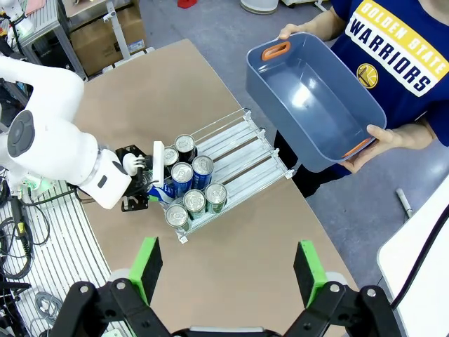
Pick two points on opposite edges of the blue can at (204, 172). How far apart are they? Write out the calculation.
Actual size ~ 4.1 cm
Edge pixels: (193, 172), (211, 172)
Apparent size = 211 - 193 = 18 px
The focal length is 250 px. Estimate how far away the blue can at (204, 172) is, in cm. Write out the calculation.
Depth = focal length * actual size / apparent size = 250 * 4.1 / 18 = 56.9 cm
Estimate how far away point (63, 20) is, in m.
1.321
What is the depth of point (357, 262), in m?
1.564
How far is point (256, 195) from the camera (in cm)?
72.8
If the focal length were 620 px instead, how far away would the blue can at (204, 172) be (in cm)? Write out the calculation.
Depth = focal length * actual size / apparent size = 620 * 4.1 / 18 = 141.2 cm
